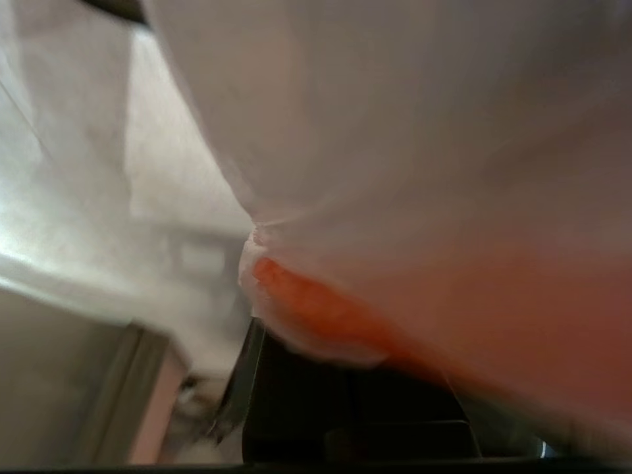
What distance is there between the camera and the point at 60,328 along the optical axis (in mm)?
861

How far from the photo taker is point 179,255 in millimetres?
625

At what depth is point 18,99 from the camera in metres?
0.428

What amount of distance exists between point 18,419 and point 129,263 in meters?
0.424

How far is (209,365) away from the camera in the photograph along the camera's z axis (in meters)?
1.054

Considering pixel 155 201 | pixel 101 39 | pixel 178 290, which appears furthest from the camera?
pixel 178 290

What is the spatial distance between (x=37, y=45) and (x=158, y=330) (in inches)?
25.81

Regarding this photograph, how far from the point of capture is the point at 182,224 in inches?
21.89

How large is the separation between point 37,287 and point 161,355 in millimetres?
288

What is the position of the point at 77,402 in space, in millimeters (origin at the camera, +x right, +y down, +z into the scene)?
(-493, 342, 836)

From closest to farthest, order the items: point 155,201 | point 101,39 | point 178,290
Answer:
point 101,39
point 155,201
point 178,290

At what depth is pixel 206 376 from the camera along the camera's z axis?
3.787 ft

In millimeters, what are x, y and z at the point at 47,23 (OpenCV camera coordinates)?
(-236, -187, 357)

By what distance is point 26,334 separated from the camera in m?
0.826

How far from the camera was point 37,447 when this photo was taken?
2.548ft

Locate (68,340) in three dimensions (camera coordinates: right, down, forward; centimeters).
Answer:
(-52.8, 21.9, 86.2)

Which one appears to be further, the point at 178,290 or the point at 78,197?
the point at 178,290

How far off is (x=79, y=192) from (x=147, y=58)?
25.0 cm

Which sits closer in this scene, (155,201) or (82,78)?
(82,78)

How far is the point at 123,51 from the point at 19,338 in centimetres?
72.7

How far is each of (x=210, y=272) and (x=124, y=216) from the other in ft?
0.511

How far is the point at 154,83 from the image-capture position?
0.387 m

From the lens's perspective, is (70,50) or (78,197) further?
(78,197)
